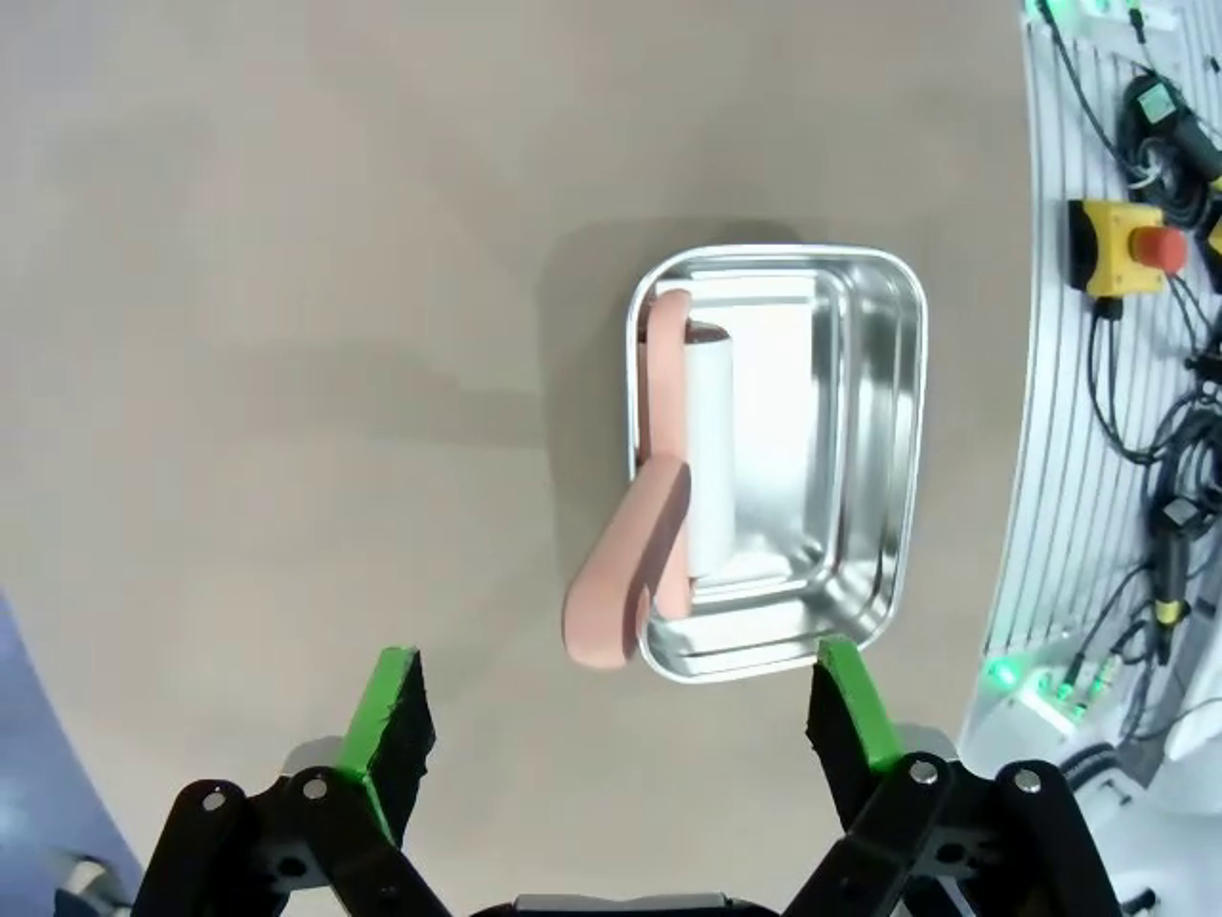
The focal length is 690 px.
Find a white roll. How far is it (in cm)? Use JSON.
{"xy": [711, 354], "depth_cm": 26.3}
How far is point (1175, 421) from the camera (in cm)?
56.2
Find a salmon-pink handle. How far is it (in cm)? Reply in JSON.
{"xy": [617, 581], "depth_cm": 16.7}
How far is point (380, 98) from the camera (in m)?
0.250
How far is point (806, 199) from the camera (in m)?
0.294
